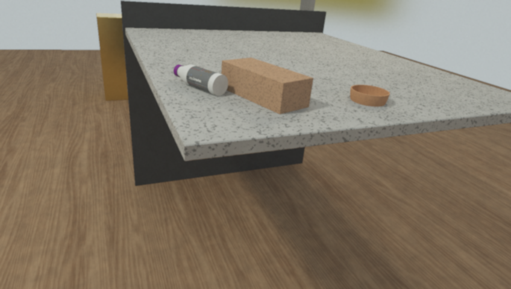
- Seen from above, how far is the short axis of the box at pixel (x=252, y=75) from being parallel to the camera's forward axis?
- roughly 49°
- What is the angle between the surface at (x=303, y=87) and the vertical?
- roughly 0°
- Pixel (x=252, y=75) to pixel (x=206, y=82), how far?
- roughly 10.5 centimeters
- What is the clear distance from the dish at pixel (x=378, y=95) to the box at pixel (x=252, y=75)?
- roughly 12.9 centimeters
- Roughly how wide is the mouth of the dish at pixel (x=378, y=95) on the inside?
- roughly 8.5 centimeters
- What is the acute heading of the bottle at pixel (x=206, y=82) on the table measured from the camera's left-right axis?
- roughly 41°
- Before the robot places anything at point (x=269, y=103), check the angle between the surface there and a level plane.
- roughly 90°
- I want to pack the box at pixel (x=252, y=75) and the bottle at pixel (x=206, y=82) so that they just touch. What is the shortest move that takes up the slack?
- roughly 1.3 centimeters
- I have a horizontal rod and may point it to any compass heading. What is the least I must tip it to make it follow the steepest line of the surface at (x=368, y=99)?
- roughly 82°
